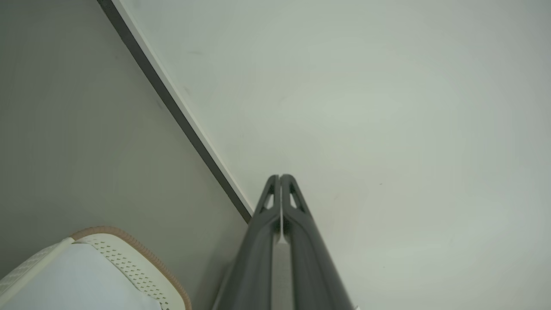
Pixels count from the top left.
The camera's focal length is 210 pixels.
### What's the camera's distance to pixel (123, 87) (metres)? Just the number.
0.558

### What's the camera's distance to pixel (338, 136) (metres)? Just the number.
0.664

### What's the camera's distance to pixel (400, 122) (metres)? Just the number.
0.612

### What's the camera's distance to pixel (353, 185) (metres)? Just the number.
0.762

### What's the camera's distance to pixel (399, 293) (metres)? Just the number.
1.120

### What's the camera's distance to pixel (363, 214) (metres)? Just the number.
0.834

